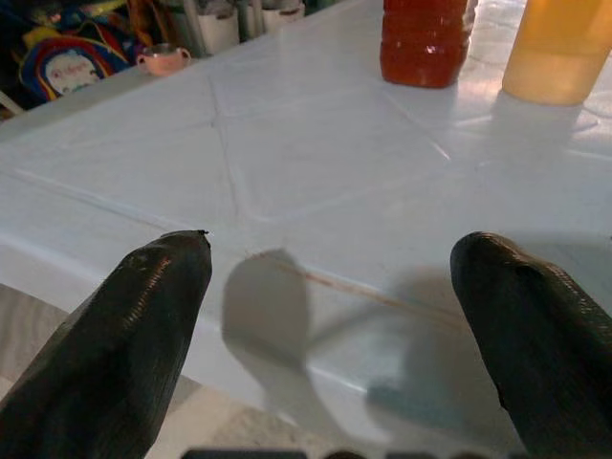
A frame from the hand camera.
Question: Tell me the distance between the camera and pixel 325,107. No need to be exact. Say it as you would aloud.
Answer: two hundred fifty-eight millimetres

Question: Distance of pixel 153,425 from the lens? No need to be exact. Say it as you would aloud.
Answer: seventy-two millimetres

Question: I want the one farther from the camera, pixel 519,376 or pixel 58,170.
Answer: pixel 58,170

